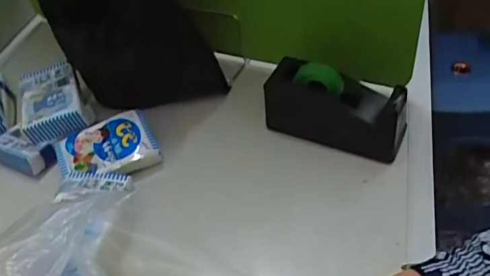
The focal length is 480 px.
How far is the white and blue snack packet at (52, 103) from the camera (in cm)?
58.7
